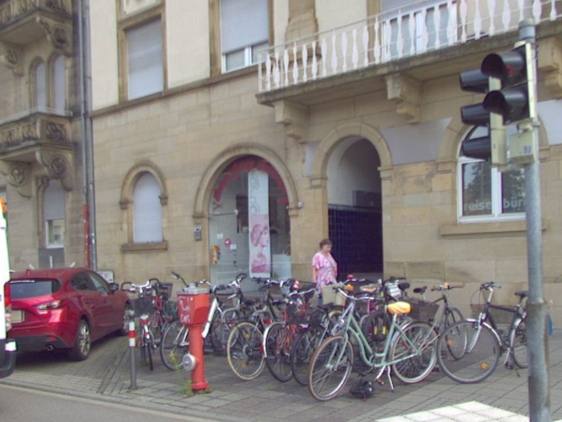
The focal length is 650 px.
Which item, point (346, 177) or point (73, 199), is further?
point (73, 199)

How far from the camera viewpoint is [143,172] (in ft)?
56.5

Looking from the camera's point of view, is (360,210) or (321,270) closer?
(321,270)

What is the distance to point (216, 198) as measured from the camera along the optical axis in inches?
619

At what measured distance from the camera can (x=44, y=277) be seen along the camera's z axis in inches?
265

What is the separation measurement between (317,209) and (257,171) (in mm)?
2188

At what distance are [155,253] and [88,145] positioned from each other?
4.15m

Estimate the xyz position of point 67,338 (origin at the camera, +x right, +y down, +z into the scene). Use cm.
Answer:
(-323, 186, 962)

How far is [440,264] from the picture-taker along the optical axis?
1187 centimetres

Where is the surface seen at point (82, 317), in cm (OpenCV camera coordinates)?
(-321, 167, 1033)

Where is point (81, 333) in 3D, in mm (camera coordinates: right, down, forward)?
(-3136, 1853, 10024)

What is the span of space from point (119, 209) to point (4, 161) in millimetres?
4767

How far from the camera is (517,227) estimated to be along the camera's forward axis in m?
11.0

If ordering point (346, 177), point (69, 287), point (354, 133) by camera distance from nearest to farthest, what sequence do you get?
point (69, 287)
point (354, 133)
point (346, 177)

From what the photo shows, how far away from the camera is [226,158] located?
1526 cm

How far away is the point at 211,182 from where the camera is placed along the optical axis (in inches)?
616

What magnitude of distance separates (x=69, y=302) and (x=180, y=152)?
6.98m

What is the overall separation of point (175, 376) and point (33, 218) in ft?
9.80

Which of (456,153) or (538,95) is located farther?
(456,153)

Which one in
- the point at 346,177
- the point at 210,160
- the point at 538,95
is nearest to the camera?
the point at 538,95

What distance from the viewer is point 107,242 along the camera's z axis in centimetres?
1798

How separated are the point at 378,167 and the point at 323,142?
2.39 metres

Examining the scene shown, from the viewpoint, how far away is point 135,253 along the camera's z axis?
676 inches
